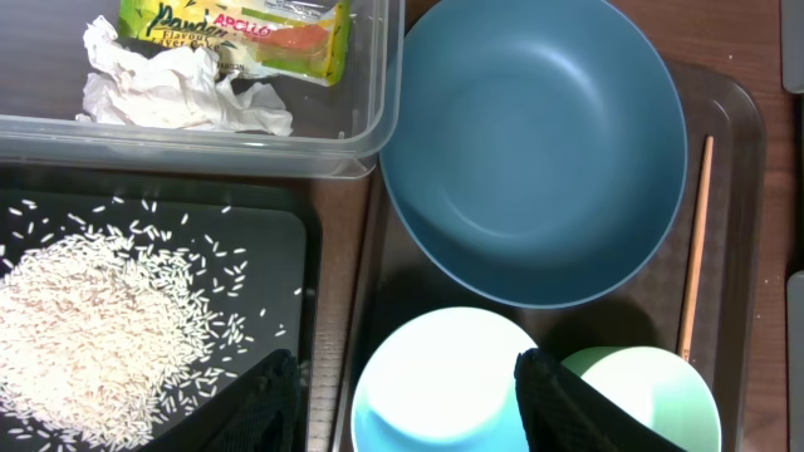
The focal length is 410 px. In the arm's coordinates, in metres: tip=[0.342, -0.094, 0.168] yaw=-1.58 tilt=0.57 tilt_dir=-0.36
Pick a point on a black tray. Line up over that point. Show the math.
Black tray: pixel (406, 288)
Where the gripper would land: (345, 296)
Error right in the picture ~ 0.040 m
Error up in the picture ~ 0.005 m
Picture right, in the arm's axes = (cos(yaw), sin(yaw)) = (cos(-1.58), sin(-1.58)) = (-0.009, -1.000)
Picture up, in the arm's axes = (-sin(yaw), cos(yaw)) = (1.000, -0.009)
Move = error right * picture right + error up * picture up = 0.040 * (-0.009, -1.000) + 0.005 * (1.000, -0.009) = (0.005, -0.040) m
Goal = tip + move = (0.342, -0.094) + (0.005, -0.040) = (0.347, -0.134) m
Distance to move = sqrt(0.005**2 + (-0.040)**2) = 0.040 m
Lined up already (within 0.02 m)? 0.040 >= 0.02, so no
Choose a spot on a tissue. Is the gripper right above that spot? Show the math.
Tissue: pixel (160, 92)
Where the gripper would land: (345, 296)
Error right in the picture ~ -0.104 m
Error up in the picture ~ 0.112 m
Picture right, in the arm's axes = (cos(yaw), sin(yaw)) = (cos(-1.58), sin(-1.58)) = (-0.009, -1.000)
Picture up, in the arm's axes = (-sin(yaw), cos(yaw)) = (1.000, -0.009)
Move = error right * picture right + error up * picture up = -0.104 * (-0.009, -1.000) + 0.112 * (1.000, -0.009) = (0.113, 0.103) m
Goal = tip + move = (0.342, -0.094) + (0.113, 0.103) = (0.455, 0.009) m
Distance to move = sqrt(0.113**2 + 0.103**2) = 0.153 m
Lined up (within 0.02 m)? 0.153 >= 0.02, so no
